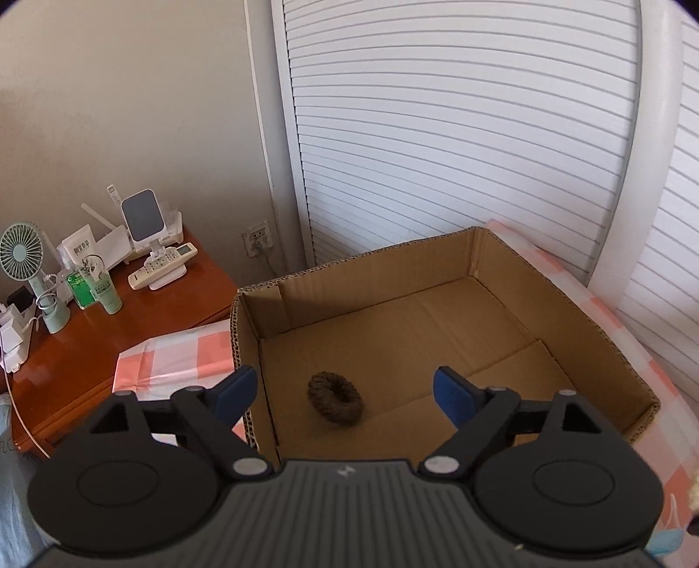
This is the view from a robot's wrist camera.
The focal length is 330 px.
the spot at pixel 374,221 vs the spot at pixel 469,287 nearer camera = spot at pixel 469,287
farther target (the spot at pixel 225,25, the spot at pixel 447,310) = spot at pixel 225,25
depth to the spot at pixel 593,143 (centimetres) = 27.6
farther item, the spot at pixel 350,293 vs the spot at pixel 583,241 = spot at pixel 583,241
